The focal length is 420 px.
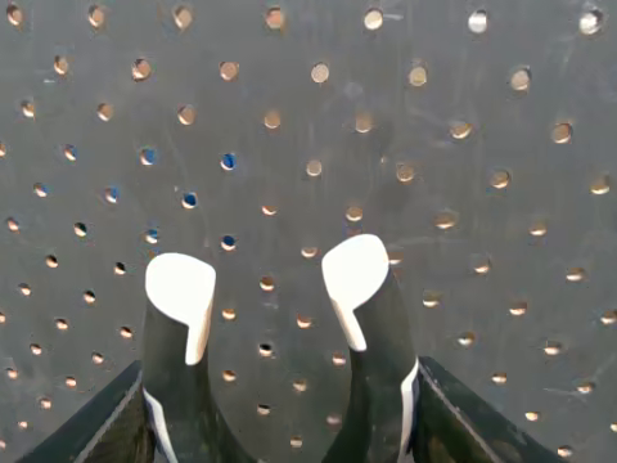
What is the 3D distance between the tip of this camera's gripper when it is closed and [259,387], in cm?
5.9

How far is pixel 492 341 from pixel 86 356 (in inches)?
5.71

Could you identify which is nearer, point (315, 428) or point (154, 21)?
point (154, 21)

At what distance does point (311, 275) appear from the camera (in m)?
0.135

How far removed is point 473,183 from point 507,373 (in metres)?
0.064

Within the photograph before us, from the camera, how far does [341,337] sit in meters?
0.141

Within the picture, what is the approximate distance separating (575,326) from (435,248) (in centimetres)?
4.9

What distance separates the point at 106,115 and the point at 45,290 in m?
0.070

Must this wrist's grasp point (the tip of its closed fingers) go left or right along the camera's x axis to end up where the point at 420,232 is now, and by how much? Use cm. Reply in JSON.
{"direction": "right", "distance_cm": 4.2}

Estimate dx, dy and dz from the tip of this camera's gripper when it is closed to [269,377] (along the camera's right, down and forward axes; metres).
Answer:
(-0.006, 0.016, 0.053)

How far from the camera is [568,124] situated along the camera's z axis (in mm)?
118

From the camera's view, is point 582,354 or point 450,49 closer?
point 450,49

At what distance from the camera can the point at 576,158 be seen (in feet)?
0.394

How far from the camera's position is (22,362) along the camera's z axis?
157 millimetres

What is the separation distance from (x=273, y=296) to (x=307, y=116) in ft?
0.192

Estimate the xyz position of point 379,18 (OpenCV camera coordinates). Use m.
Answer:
(0.019, -0.057, 0.112)

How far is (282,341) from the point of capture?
0.143 meters

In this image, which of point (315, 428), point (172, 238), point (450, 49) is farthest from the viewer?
point (315, 428)

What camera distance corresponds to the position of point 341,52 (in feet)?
0.379

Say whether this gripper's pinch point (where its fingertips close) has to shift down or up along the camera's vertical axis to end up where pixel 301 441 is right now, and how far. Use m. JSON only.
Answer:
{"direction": "down", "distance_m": 0.043}

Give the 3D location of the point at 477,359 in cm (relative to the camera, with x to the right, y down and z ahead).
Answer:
(5.4, 4.1, 14.0)

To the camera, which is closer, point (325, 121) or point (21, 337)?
point (325, 121)

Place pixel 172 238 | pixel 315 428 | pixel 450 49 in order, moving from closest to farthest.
pixel 450 49 < pixel 172 238 < pixel 315 428

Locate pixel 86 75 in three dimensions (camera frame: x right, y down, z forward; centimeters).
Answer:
(-6.8, -4.8, 12.1)

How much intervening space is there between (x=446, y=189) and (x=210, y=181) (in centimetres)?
7.1

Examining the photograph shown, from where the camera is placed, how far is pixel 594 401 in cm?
14.1

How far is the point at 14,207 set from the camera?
0.135m
